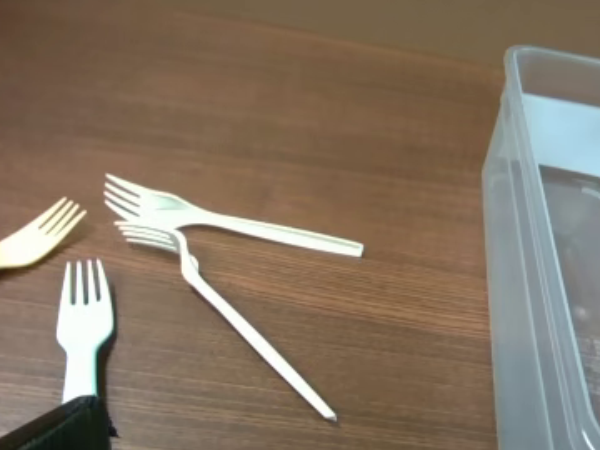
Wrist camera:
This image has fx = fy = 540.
**Question:** Suppose you stand behind the camera facing the same way. Which shoulder, left or right, is the cream fork at pixel (x=25, y=247) closer to?
[A] right [B] left
**Answer:** B

**Question:** If the cream fork at pixel (x=25, y=247) and the white fork at pixel (x=140, y=204) were packed in a box in reverse order from how the photo shows them, which side would the cream fork at pixel (x=25, y=247) be on, right or left?
[A] left [B] right
**Answer:** B

**Question:** Of the gripper's right or left sides in the wrist camera view, which one has the white fork at pixel (x=140, y=204)?
[A] left [B] right
**Answer:** A

